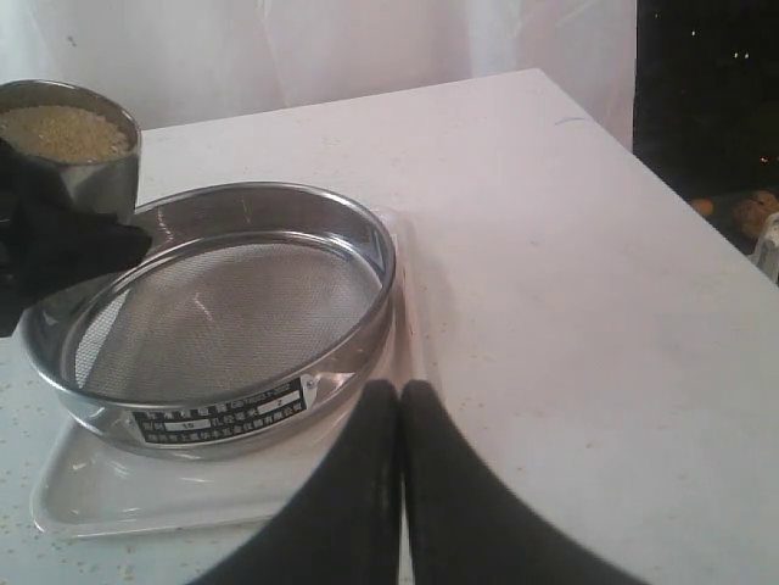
How far left or right, up or down, and forward or back must the fingertips move to reach the white tray located at (146, 503)? Roughly is fine. Say it as you would aloud. one hundred seventeen millimetres to the left / one hundred thirty-five millimetres down / one hundred thirty-six millimetres forward
In the left-right direction, how far is the sieve located at (244, 416) from the fingers? Roughly is fine. Say it as you would aloud. sixty-nine millimetres to the left
How far is the sieve located at (244, 416) beyond where the jaws currently end, along the gripper axis? Roughly is fine. Say it as you would aloud. one hundred forty-six millimetres
